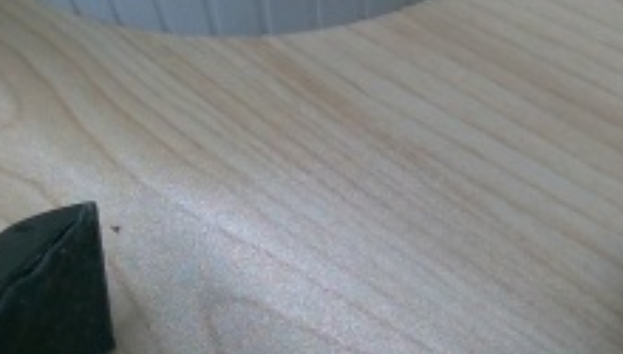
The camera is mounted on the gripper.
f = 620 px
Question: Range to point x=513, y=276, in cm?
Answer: approximately 9.9 centimetres

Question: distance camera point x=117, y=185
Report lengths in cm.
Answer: approximately 11.1 centimetres

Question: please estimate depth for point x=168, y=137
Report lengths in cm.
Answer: approximately 11.5 centimetres

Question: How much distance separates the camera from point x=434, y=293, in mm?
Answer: approximately 99 millimetres

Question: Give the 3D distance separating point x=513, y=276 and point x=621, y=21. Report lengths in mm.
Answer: approximately 62 millimetres

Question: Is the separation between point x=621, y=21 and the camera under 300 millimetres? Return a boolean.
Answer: true

